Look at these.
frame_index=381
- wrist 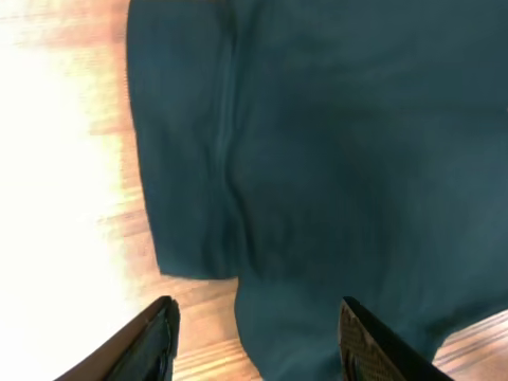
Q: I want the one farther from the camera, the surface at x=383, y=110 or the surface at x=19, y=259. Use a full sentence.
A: Of the surface at x=383, y=110 and the surface at x=19, y=259, the more remote from the camera is the surface at x=383, y=110.
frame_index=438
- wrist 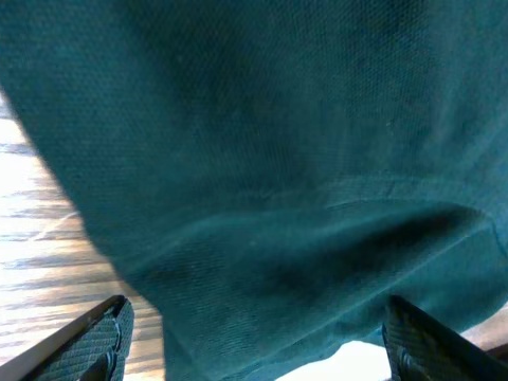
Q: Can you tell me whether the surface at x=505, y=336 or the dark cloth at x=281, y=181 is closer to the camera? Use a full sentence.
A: Checking the surface at x=505, y=336 against the dark cloth at x=281, y=181, the one with less depth is the dark cloth at x=281, y=181.
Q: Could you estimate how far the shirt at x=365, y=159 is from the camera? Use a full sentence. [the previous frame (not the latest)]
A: Relative to the camera, the shirt at x=365, y=159 sits at a depth of 27.8 centimeters.
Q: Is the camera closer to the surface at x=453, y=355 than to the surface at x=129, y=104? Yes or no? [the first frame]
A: no
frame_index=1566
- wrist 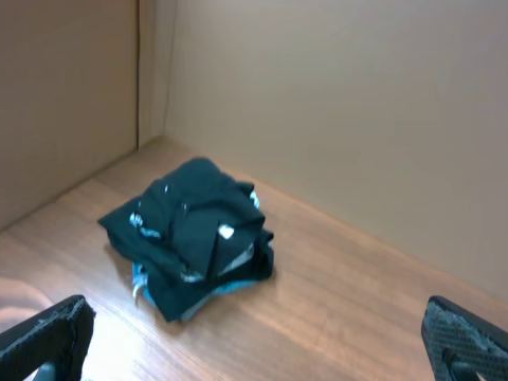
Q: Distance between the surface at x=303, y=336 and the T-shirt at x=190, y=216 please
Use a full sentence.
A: Taking depth into account, the surface at x=303, y=336 and the T-shirt at x=190, y=216 are 30.7 centimeters apart.
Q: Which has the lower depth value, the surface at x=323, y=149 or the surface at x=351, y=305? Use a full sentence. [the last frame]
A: Of the two, the surface at x=323, y=149 and the surface at x=351, y=305, the one nearest the camera is the surface at x=351, y=305.
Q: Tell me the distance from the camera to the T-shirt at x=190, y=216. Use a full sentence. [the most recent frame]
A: The range from the camera to the T-shirt at x=190, y=216 is 60.3 centimeters.
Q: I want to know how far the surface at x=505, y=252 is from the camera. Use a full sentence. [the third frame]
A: Measured from the camera, the surface at x=505, y=252 is 74.7 centimeters away.
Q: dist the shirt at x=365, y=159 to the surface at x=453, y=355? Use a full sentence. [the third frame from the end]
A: The 3D distance between the shirt at x=365, y=159 and the surface at x=453, y=355 comes to 26.5 centimeters.
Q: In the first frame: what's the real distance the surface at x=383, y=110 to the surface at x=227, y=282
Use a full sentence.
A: The surface at x=227, y=282 lies at a distance from the surface at x=383, y=110 of about 18.3 centimeters.
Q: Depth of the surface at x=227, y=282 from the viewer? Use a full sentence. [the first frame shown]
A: The surface at x=227, y=282 lies at roughly 26.0 centimeters from the camera.
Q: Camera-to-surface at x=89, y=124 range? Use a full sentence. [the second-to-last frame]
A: Measured from the camera, the surface at x=89, y=124 is 6.2 centimeters away.
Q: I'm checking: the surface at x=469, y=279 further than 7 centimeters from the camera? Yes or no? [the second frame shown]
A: yes
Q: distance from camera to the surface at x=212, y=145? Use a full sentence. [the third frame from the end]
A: By my estimate, the surface at x=212, y=145 is 23.4 centimeters from the camera.
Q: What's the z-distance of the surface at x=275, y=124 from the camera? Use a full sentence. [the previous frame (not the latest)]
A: By my estimate, the surface at x=275, y=124 is 7.5 centimeters from the camera.
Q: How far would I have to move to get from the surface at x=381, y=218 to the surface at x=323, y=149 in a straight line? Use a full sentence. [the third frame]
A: A string stretched from the surface at x=381, y=218 to the surface at x=323, y=149 would measure 22.8 centimeters.
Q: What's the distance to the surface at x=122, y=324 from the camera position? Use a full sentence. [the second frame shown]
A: The depth of the surface at x=122, y=324 is 9.1 centimeters.
